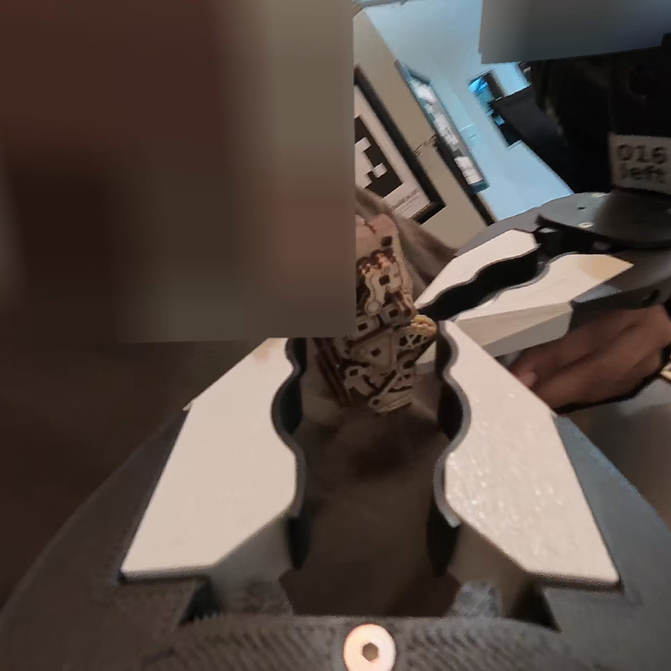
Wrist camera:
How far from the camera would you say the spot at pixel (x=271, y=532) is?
~6.8 cm
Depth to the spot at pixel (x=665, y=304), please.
~21.7 cm
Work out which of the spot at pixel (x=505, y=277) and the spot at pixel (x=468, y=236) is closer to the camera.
the spot at pixel (x=505, y=277)
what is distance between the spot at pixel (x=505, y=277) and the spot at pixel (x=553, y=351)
~4.2 cm
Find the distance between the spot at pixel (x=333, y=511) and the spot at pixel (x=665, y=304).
~21.7 cm
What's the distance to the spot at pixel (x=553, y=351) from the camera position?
~19.0 cm
